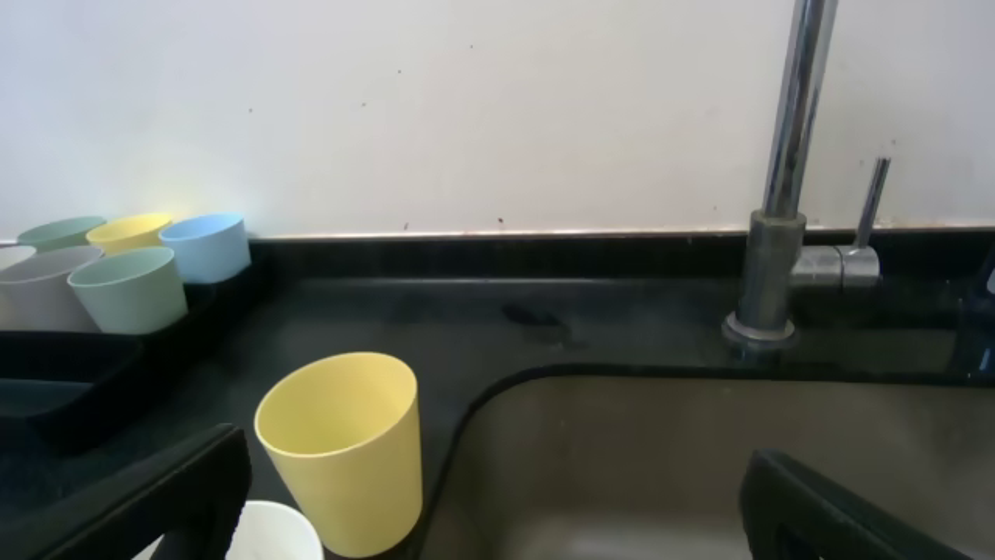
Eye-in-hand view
> How big is the gap between the gripper tips and the yellow cup at 336,414?
a. 436 millimetres
b. 2067 millimetres
c. 200 millimetres
d. 950 millimetres
c. 200 millimetres
> how much to nudge the hand left or right for the faucet
a. right: 195 millimetres
b. left: 195 millimetres
a. right: 195 millimetres
> tcp to the faucet along the approach axis, how far
a. 114 millimetres
b. 247 millimetres
b. 247 millimetres
